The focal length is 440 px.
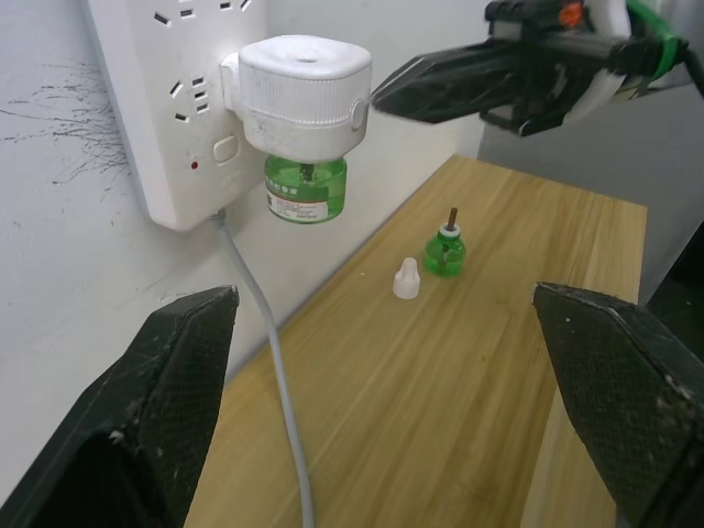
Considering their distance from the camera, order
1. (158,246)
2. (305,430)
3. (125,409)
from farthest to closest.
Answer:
(305,430), (158,246), (125,409)

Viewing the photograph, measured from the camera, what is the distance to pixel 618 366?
0.072 meters

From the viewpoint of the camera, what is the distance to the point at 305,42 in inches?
7.47

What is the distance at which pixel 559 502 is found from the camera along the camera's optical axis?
0.289 meters

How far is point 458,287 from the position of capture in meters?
0.448

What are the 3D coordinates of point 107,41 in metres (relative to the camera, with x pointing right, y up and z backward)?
(-0.091, 0.082, -0.158)

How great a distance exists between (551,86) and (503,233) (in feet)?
1.066

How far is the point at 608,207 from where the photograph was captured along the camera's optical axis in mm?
596

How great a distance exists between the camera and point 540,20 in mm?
193

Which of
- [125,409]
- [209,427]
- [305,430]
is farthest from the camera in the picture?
[305,430]

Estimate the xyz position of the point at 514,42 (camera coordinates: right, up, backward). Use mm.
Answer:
(71, 97, -189)

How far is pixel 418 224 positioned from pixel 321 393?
26.0 cm

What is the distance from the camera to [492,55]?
18.5 cm

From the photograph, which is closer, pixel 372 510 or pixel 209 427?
pixel 209 427

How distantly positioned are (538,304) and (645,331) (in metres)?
0.031

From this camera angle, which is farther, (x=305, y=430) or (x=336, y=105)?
(x=305, y=430)

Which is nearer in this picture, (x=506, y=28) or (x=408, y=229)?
(x=506, y=28)

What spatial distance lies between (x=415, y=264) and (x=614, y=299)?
338 millimetres

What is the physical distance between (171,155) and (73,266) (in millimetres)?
75

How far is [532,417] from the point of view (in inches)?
13.31

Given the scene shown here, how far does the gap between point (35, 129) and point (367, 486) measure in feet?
0.913

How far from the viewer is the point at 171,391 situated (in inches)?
2.62

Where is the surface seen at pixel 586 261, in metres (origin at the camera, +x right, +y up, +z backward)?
(0.269, 0.002, -0.494)
